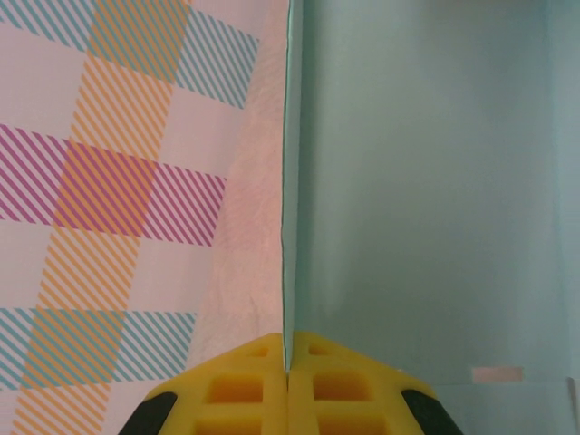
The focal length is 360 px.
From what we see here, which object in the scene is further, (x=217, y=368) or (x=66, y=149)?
(x=66, y=149)

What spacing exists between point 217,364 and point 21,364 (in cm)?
40.6

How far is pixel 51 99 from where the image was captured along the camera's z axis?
340mm

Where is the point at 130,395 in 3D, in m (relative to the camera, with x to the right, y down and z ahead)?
(-0.187, 0.213, 0.425)

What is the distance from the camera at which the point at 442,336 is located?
129 mm

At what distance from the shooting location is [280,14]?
1.242ft

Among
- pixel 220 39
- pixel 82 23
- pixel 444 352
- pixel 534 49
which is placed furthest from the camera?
pixel 220 39

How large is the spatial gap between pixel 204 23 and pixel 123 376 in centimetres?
42.0

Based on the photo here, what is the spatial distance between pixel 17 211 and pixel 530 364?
41.4cm

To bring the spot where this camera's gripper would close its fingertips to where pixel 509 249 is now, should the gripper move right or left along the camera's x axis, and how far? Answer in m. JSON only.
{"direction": "right", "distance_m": 0.089}

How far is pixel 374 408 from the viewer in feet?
0.192

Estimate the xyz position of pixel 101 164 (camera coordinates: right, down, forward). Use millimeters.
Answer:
(-192, -57, 371)

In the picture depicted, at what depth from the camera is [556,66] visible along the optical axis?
151 mm

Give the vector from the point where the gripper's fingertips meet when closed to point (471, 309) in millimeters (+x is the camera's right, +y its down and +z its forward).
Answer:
(69, -1, 39)

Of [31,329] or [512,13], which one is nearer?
[512,13]

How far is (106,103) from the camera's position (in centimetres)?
36.4

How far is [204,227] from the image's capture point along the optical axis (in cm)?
43.8

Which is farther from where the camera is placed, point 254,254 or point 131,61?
point 131,61

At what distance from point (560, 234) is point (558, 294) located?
2.4 cm

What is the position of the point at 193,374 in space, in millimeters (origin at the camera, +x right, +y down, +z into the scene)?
(-18, 30, 69)

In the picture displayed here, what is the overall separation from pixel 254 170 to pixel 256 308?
139 mm

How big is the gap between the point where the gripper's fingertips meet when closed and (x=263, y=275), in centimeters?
22.9

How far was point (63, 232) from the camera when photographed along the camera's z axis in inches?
14.30

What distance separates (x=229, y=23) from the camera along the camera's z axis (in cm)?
41.3

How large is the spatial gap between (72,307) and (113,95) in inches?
9.02

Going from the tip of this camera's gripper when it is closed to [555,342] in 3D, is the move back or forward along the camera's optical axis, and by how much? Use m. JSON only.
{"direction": "forward", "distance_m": 0.041}

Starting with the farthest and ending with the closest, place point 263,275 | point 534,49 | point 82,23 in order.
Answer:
point 82,23 > point 263,275 > point 534,49
